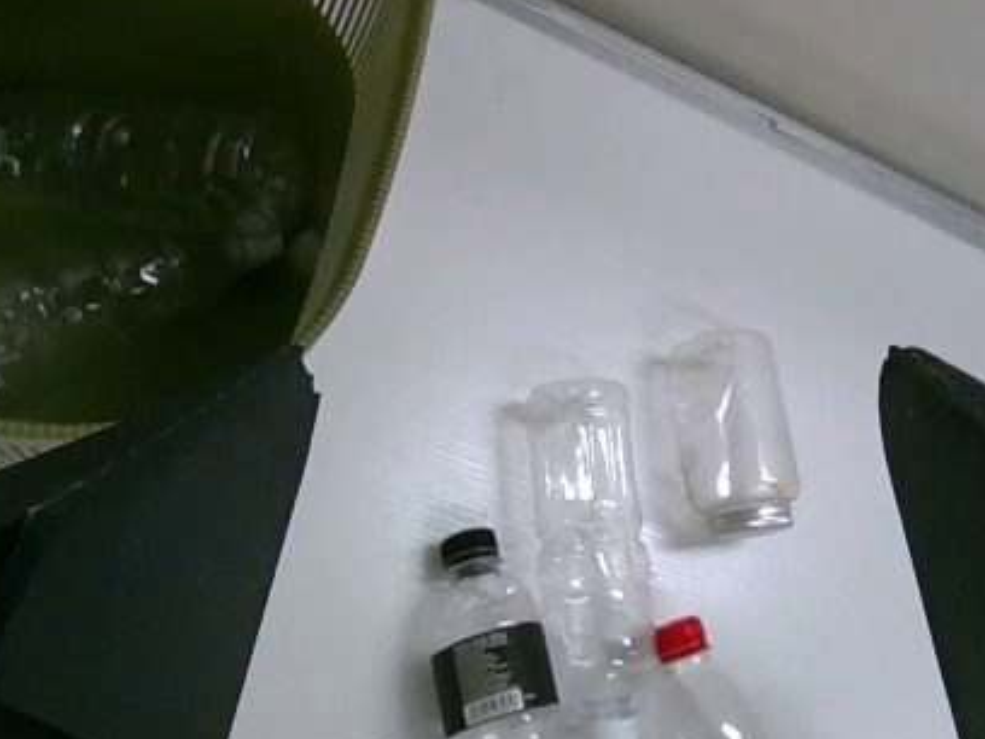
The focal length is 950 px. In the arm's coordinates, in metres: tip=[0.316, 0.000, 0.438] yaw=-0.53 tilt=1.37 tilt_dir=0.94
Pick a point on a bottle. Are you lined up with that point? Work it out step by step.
Bottle: pixel (491, 660)
Going straight down, the gripper lands at: (274, 615)
Gap right in the image ~ 0.102 m
Gap up in the image ~ -0.022 m
Image right, in the arm's axes = (cos(yaw), sin(yaw)) = (cos(-0.53), sin(-0.53)) = (0.863, -0.506)
Image up, in the arm's axes = (-sin(yaw), cos(yaw)) = (0.506, 0.863)
Move = gap right * image right + gap up * image up = 0.102 * (0.863, -0.506) + (-0.022) * (0.506, 0.863) = (0.077, -0.071) m
Goal = tip + move = (0.316, 0.000) + (0.077, -0.071) = (0.393, -0.071) m
Length of the move = sqrt(0.077**2 + (-0.071)**2) = 0.105 m
Lined up (within 0.02 m)? 0.105 >= 0.02, so no
